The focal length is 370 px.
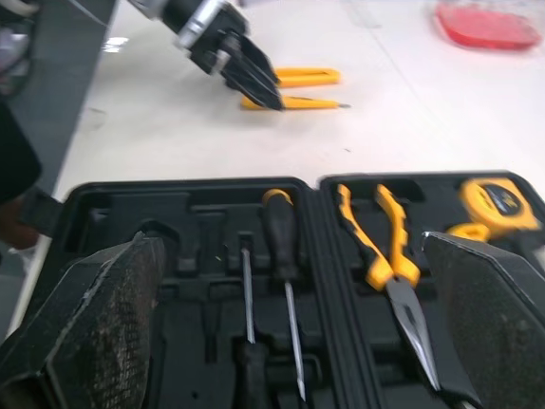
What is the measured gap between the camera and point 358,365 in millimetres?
206

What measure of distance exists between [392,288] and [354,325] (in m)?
0.038

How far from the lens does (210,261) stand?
0.861 feet

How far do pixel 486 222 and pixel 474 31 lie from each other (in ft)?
1.316

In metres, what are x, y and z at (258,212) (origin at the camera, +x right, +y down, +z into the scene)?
(-0.011, 0.006, 0.296)

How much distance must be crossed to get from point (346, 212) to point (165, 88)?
10.71 inches

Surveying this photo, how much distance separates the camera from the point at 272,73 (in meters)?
0.373

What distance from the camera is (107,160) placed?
0.345 meters

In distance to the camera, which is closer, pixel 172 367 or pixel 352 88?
pixel 172 367

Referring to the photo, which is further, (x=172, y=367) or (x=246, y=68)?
(x=246, y=68)

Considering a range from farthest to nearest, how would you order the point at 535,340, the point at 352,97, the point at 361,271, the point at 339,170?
the point at 352,97 → the point at 339,170 → the point at 361,271 → the point at 535,340

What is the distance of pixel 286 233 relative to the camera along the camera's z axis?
266mm

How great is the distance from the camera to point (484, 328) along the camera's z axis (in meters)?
0.073

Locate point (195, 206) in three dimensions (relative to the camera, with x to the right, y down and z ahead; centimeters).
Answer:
(-6.2, 0.2, 29.8)

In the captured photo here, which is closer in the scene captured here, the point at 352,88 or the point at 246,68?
the point at 246,68

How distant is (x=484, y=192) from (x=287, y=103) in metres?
0.213

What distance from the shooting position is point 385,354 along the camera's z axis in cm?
21.7

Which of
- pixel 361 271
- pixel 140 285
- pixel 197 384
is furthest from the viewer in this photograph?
pixel 361 271

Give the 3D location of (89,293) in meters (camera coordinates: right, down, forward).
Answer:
(-0.031, 0.015, 0.063)

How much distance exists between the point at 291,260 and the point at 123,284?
0.620 feet

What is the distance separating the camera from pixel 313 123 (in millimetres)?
398

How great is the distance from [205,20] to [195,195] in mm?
161

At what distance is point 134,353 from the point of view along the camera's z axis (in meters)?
0.074
